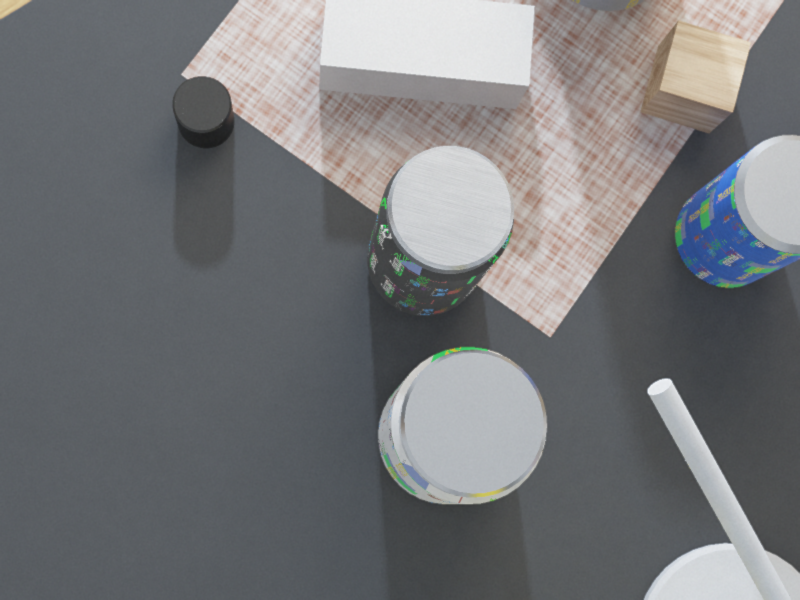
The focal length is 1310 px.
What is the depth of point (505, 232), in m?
0.663
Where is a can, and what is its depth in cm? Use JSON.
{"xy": [745, 217], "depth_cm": 70.9}
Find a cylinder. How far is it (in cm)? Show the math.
Position in the image: (203, 111)
Opposite edges: (195, 77), (212, 147)
Size in the image = sqrt((212 - 195)**2 + (147 - 77)**2) = 72 px
True size ~ 4.5 cm
Depth = focal length * true size / size in the image = 1310 * 4.5 / 72 = 81.9 cm
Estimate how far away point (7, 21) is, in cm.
81.6
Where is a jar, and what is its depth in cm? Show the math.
Position in the image: (439, 229)
Opposite edges: (386, 188), (487, 271)
Size in the image = sqrt((487 - 386)**2 + (271 - 188)**2) = 131 px
True size ~ 6.8 cm
Depth = focal length * true size / size in the image = 1310 * 6.8 / 131 = 68.0 cm
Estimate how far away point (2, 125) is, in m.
0.806
